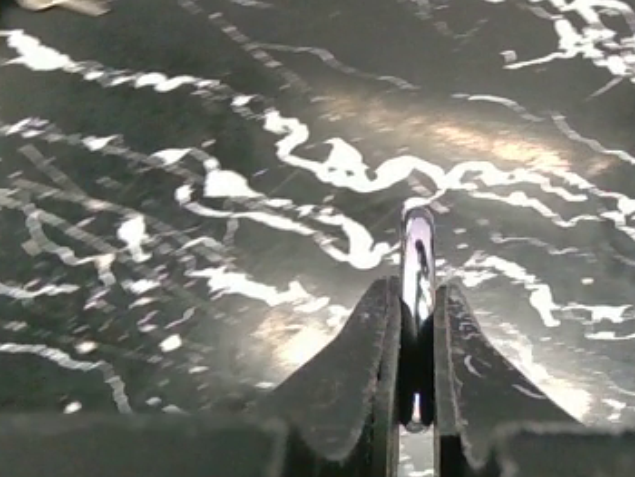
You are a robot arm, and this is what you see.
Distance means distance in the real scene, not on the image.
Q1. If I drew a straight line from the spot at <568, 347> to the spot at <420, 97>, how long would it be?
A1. Best guess: 6.2 inches.

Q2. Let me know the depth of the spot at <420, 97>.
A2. The camera is 15.2 inches from the spot at <420, 97>.

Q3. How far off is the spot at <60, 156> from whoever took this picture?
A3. Approximately 13.9 inches.

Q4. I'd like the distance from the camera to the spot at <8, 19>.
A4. Roughly 14.4 inches from the viewpoint.

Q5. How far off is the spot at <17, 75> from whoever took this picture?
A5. It's roughly 14.2 inches from the lens.

